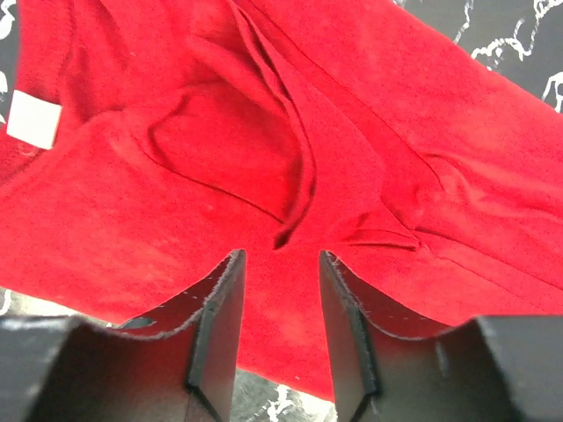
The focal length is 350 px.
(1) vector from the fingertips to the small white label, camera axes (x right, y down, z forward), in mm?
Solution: (-135, -72, 36)
